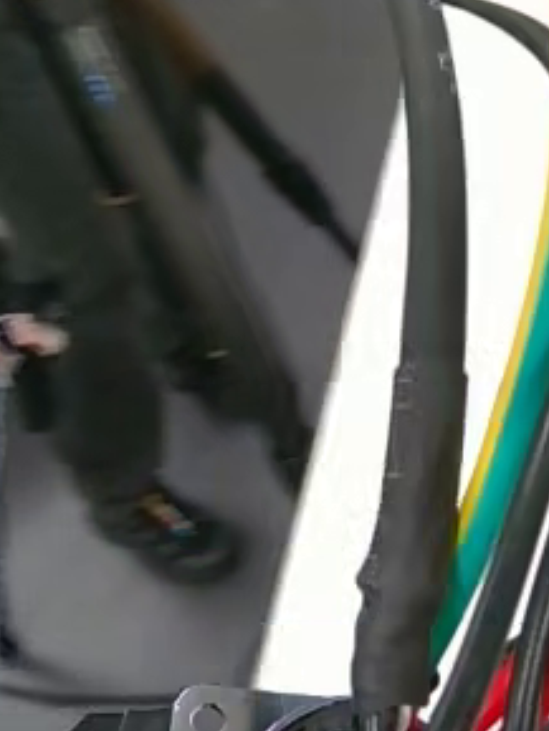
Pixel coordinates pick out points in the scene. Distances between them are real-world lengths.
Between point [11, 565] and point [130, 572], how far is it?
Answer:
21 centimetres.
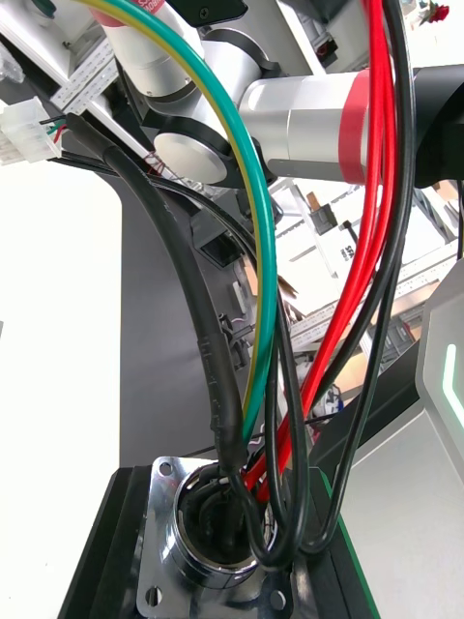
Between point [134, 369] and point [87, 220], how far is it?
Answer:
109 centimetres.
